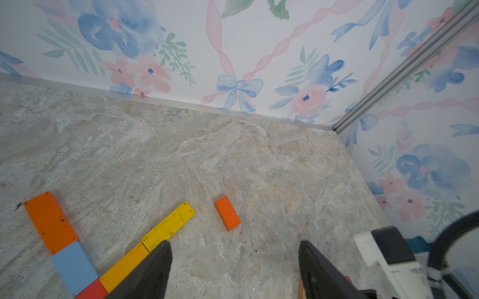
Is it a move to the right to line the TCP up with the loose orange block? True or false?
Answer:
false
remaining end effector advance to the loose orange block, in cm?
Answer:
roughly 19.0 cm
